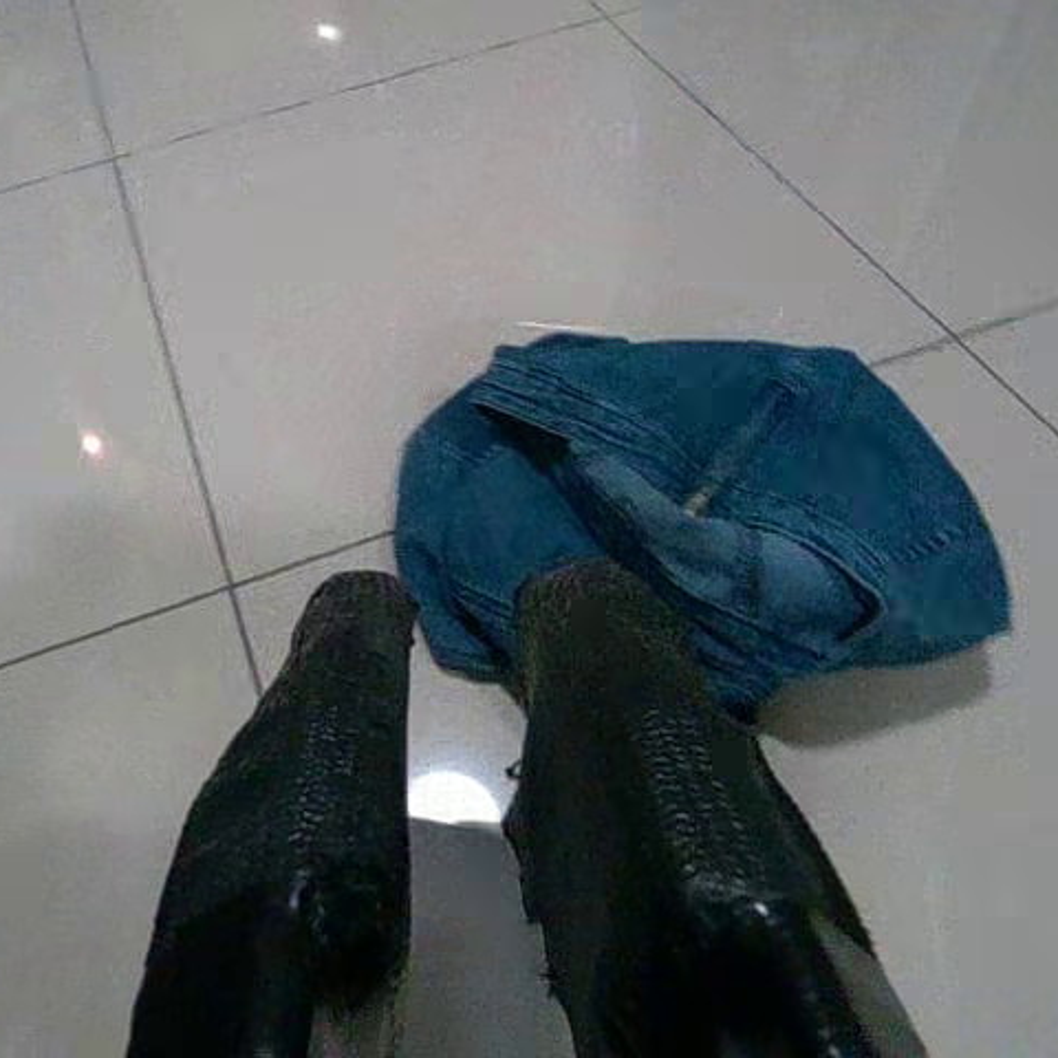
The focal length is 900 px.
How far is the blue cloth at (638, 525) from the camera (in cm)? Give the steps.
Actual size ≈ 38.6 cm
Edge pixels: (397, 516), (992, 539)
Size in the image = √((992 - 397)² + (539 - 516)²) = 595 px
Distance from the camera = focal length · actual size / size in the image = 900 · 38.6 / 595 = 58.4 cm
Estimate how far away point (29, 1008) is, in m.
0.532
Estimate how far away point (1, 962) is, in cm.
55.0
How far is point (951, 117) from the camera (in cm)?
88.8
